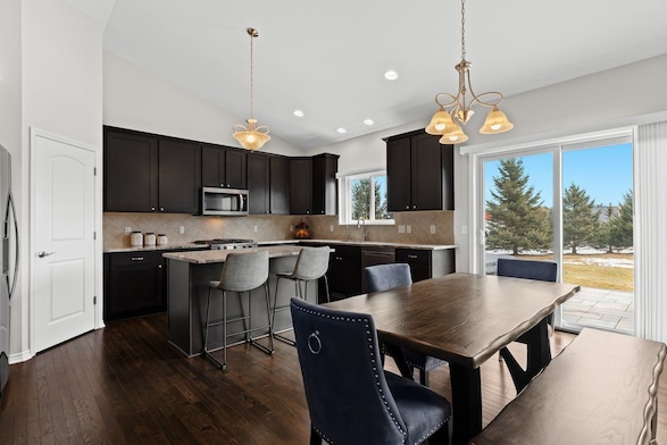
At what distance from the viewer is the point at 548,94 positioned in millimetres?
3835

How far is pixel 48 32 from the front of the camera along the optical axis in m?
3.40

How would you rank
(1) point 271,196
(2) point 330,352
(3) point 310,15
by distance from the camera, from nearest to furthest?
(2) point 330,352, (3) point 310,15, (1) point 271,196

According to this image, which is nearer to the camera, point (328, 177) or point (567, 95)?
point (567, 95)

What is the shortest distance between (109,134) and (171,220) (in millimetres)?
1465

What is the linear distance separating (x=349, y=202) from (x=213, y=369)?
4.12m

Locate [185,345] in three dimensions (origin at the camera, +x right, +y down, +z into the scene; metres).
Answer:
(-1.35, 1.13, 3.23)

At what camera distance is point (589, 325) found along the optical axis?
12.2ft

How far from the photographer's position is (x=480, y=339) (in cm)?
137

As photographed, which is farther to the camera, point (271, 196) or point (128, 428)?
point (271, 196)

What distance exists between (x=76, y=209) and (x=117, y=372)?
1.87m

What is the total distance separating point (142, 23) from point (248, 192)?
8.95ft

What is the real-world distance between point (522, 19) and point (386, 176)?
2.75 metres

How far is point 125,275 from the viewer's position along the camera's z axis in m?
4.34

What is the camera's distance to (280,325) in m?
3.90

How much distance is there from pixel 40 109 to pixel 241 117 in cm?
317

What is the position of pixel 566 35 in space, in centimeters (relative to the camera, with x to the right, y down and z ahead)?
(208, -167, 310)

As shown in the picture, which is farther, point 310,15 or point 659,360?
point 310,15

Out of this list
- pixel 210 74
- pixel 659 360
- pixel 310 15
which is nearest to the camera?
pixel 659 360

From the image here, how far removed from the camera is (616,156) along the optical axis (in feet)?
11.6

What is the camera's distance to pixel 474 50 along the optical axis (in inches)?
137

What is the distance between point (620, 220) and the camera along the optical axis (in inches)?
138

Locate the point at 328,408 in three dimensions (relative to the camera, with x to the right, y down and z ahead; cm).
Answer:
(-2, 71, 135)
